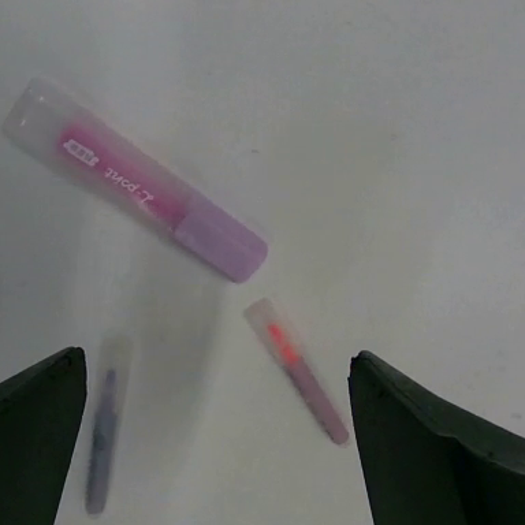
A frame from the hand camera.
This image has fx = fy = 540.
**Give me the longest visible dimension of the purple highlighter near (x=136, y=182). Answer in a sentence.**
The physical length of the purple highlighter near (x=136, y=182) comes to roughly 4.5 in.

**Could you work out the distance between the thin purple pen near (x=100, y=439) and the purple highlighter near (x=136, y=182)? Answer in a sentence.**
Going straight from the thin purple pen near (x=100, y=439) to the purple highlighter near (x=136, y=182) covers 5.9 in.

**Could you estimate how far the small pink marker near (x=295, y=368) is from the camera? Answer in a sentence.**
The small pink marker near (x=295, y=368) is at a depth of 11.3 in.

